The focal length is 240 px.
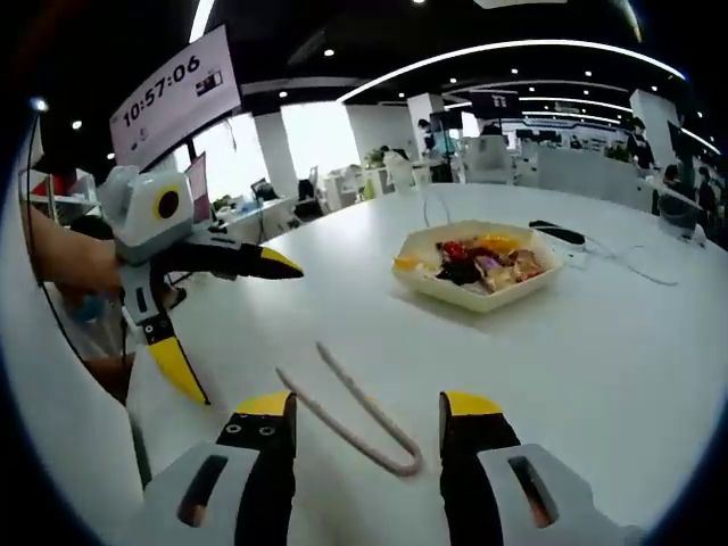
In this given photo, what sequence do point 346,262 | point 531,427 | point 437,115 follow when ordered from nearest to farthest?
point 531,427, point 346,262, point 437,115

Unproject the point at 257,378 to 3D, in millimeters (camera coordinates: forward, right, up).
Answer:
(201, -106, -92)

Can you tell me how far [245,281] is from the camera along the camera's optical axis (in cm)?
43.3

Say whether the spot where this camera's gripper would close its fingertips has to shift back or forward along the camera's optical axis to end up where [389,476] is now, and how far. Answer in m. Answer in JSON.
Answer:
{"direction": "back", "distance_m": 0.019}

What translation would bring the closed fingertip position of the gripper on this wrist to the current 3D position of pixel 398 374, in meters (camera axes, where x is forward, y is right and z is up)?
(0.052, 0.012, -0.017)

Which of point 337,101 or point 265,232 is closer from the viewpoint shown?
point 265,232

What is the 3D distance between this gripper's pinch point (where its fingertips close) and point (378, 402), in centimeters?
4.6

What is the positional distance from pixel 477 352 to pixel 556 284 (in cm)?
14.8

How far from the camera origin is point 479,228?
35.0 centimetres

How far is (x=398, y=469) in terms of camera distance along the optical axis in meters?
0.112

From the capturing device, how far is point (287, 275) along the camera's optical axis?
0.755 feet

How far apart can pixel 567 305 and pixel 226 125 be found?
210.94 inches

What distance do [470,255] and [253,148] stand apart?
509.5 centimetres

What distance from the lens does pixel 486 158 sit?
5.627ft

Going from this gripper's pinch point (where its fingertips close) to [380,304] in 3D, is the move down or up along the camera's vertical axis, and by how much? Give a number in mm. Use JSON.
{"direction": "up", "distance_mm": 31}

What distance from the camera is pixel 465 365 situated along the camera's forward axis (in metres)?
0.171

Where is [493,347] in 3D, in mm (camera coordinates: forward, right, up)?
(179, 105, -55)

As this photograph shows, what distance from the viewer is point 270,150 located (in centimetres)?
410.9

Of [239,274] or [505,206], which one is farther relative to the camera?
[505,206]

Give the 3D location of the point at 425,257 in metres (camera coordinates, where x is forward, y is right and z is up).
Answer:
(0.339, 0.082, 0.036)

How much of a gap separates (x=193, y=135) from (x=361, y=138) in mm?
5555

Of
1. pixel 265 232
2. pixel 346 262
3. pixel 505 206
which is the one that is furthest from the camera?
pixel 265 232

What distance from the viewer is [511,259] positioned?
0.819 ft

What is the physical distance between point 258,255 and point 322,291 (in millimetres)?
124

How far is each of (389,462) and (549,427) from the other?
10.7 cm

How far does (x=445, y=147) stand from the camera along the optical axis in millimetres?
3343
